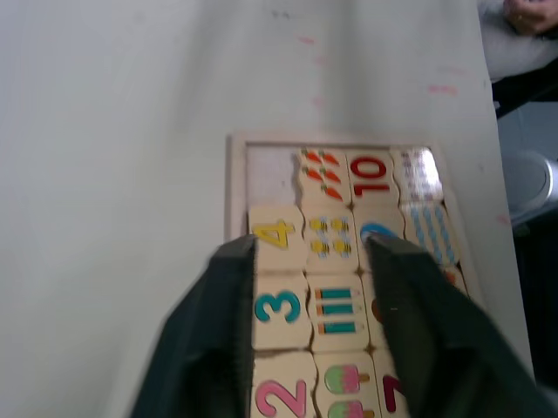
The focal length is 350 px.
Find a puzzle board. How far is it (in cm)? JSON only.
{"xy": [312, 193], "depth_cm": 18.6}
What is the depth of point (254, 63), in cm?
22.3
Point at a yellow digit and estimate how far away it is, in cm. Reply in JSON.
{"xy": [272, 232], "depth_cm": 17.3}
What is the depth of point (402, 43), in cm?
24.7
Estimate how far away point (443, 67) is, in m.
0.24
